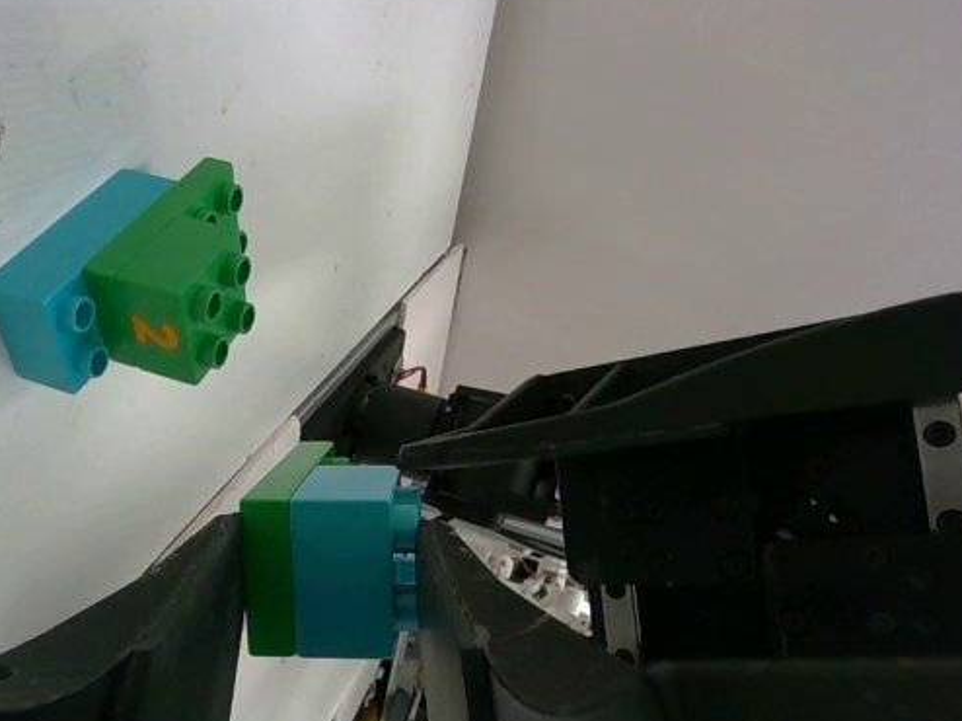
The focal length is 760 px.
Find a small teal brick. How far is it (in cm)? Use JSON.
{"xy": [37, 297], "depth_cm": 18.5}
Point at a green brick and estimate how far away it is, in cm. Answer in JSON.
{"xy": [265, 507], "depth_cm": 14.2}
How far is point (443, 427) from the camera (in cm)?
51.0
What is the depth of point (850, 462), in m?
0.182
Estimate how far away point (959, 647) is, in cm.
16.7
